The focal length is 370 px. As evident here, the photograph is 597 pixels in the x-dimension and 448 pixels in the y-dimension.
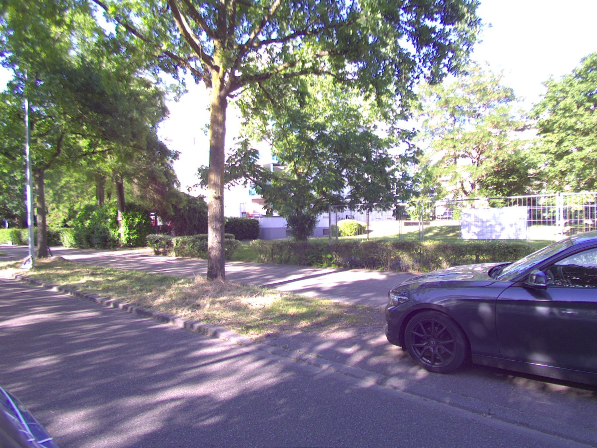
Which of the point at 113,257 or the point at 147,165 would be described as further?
the point at 147,165

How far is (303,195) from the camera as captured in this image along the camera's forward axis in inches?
579

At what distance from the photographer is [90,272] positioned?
12.6 metres

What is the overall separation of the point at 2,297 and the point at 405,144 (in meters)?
14.0

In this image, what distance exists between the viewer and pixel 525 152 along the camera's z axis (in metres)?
22.7

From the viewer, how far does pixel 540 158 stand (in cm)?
2239

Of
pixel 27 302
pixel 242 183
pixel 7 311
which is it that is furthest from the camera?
pixel 242 183

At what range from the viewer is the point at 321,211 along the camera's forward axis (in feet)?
62.7

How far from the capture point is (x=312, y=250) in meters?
12.9

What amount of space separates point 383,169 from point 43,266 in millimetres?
14112

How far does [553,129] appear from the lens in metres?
23.9

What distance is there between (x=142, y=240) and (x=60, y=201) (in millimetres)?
20845

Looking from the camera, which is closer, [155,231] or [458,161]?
[155,231]

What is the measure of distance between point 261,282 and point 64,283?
5.43 m

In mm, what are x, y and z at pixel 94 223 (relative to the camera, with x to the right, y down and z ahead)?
(-13699, -71, 25463)

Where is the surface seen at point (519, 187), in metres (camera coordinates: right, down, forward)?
(15.42, -2.48, 25.40)

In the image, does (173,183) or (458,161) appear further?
(458,161)

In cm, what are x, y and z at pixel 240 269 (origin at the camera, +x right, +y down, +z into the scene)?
(-194, 150, 1273)

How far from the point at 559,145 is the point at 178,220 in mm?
23924

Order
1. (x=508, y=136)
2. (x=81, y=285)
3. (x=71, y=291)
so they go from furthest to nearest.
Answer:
(x=508, y=136)
(x=81, y=285)
(x=71, y=291)

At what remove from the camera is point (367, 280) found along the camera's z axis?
9236 millimetres

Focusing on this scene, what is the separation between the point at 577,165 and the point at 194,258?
72.1 ft

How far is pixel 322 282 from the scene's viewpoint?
9399 mm
